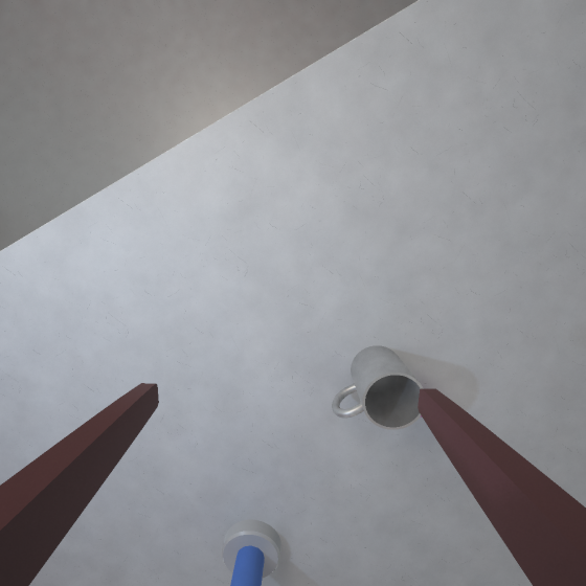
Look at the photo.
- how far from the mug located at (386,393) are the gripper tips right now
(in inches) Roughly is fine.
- 12 inches.
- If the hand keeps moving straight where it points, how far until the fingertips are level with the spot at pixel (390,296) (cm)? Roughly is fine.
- Estimated 26 centimetres.
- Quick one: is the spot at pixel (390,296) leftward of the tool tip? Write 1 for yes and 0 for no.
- 0
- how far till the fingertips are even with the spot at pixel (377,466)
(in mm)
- Roughly 255 millimetres ahead of the tips.
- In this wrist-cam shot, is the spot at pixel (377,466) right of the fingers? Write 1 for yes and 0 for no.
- 1
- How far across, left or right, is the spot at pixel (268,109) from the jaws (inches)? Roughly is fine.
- Just about 1 inch left.
